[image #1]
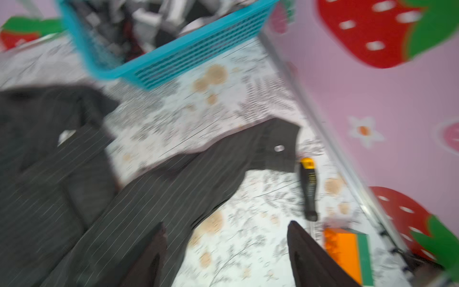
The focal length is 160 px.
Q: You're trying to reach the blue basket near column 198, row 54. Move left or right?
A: left
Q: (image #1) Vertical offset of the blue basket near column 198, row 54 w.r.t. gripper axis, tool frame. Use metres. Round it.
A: up 0.09
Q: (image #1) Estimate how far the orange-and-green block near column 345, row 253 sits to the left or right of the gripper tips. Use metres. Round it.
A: right 0.18
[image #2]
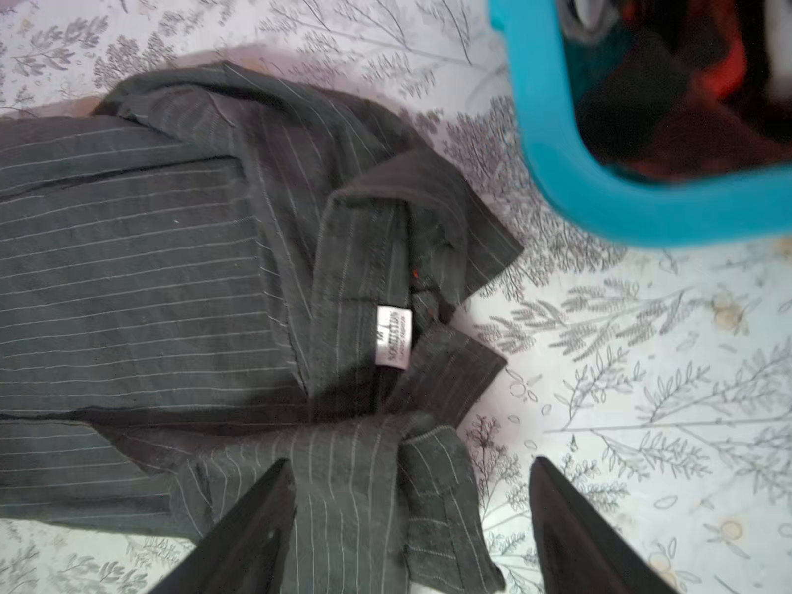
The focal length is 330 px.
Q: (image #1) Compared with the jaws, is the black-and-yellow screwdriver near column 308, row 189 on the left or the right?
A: right
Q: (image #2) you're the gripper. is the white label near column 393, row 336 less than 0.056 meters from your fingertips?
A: no
